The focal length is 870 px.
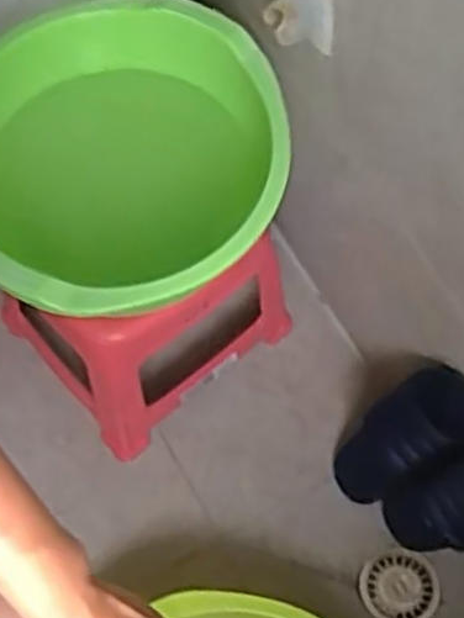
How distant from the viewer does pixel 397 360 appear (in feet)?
4.06

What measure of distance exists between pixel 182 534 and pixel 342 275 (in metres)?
0.45

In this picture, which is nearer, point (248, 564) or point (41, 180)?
point (41, 180)

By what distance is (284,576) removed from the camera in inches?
48.79

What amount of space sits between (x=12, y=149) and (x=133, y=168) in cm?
14.3

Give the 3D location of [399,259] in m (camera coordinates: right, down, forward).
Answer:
(0.208, -0.060, 1.109)

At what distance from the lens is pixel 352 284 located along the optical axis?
4.143ft

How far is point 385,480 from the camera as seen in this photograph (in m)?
1.18

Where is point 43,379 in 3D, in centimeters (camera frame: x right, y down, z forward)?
(-28.8, 10.8, 131.0)

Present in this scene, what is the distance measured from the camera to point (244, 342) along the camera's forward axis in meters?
1.30

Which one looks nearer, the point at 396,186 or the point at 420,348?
the point at 396,186

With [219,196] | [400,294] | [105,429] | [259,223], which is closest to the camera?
[259,223]

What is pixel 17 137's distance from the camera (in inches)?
40.35

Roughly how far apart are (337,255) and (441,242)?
0.869 ft

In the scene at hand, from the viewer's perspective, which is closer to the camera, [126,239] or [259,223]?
[259,223]

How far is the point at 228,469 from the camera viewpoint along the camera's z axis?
129.9 centimetres

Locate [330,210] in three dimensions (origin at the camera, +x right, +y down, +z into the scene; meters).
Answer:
(0.133, -0.133, 1.213)

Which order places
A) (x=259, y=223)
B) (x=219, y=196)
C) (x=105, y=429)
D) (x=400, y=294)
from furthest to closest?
(x=105, y=429)
(x=400, y=294)
(x=219, y=196)
(x=259, y=223)

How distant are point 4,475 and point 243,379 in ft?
3.03

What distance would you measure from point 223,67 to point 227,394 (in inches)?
20.89

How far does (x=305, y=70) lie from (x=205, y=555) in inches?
27.01

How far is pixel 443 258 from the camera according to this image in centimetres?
101.6

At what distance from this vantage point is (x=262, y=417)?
1314 mm
